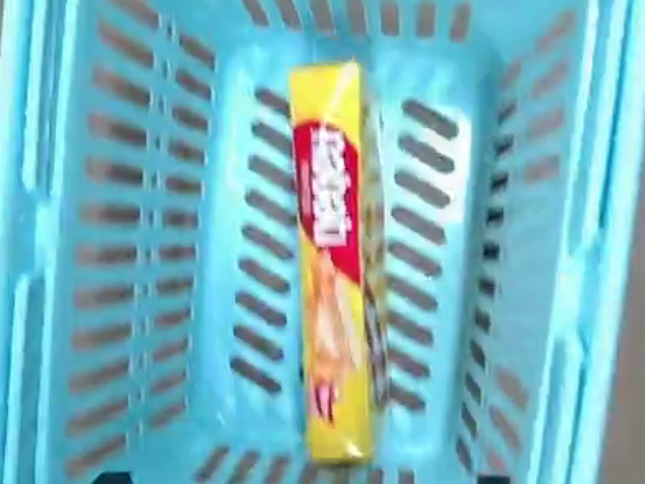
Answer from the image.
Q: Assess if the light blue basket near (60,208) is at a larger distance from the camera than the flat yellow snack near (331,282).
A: No.
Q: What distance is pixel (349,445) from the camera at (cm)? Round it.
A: 31 cm.
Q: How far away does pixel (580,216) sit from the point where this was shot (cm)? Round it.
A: 23 cm.
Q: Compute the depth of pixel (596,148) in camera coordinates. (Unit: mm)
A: 221 mm.
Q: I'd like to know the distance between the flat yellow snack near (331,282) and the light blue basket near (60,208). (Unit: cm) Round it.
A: 13 cm.
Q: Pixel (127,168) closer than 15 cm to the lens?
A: No.
